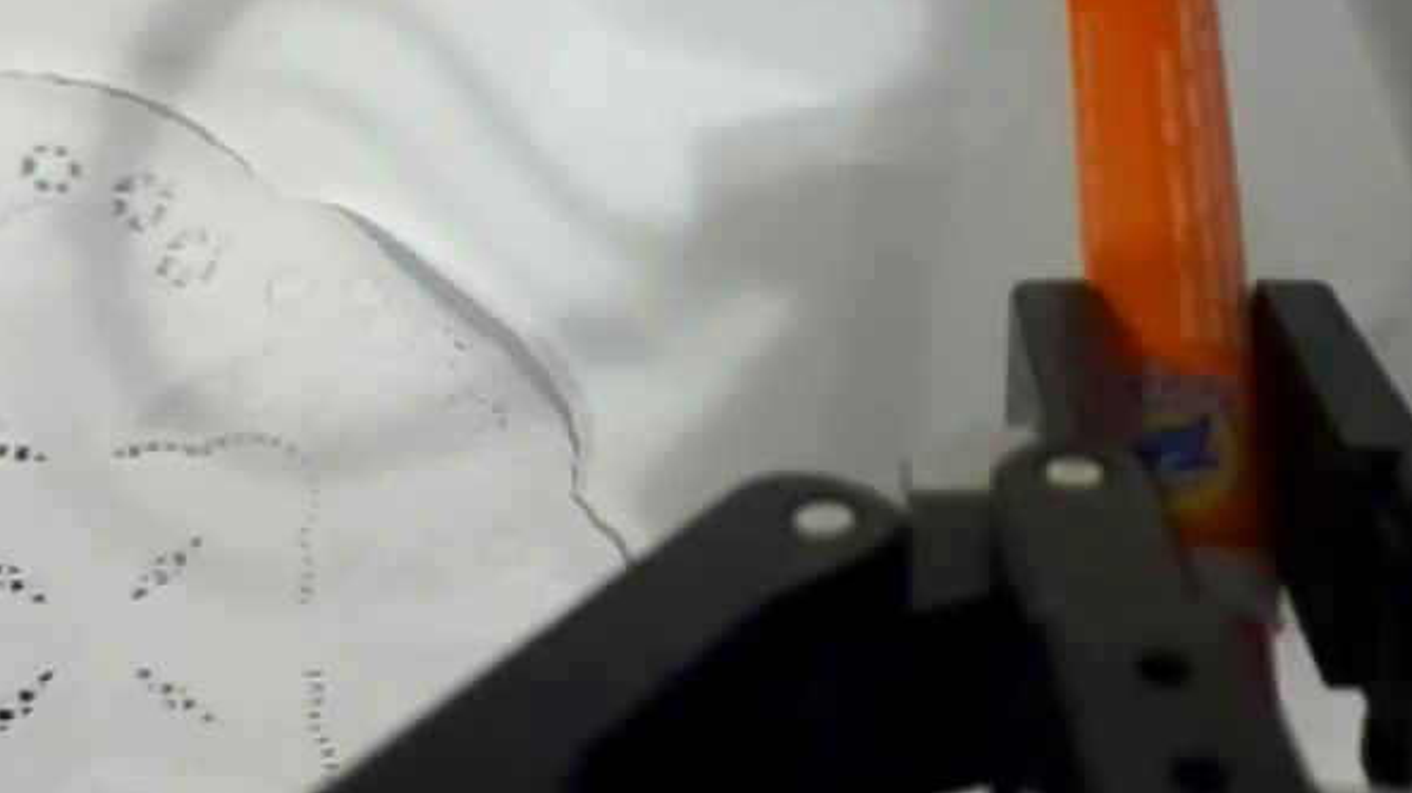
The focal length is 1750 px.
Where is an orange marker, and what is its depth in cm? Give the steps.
Position in the image: (1150, 80)
Endpoints: (1082, 186), (1234, 173)
Apparent size = sqrt((1234 - 1082)**2 + (186 - 173)**2) = 153 px
Physical size ~ 1.6 cm
Distance from the camera = focal length * physical size / apparent size = 1750 * 1.6 / 153 = 18.3 cm
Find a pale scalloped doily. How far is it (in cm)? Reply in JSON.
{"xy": [34, 493], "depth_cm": 36.2}
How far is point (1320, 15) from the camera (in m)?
0.32
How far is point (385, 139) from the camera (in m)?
0.34
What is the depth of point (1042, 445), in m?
0.13
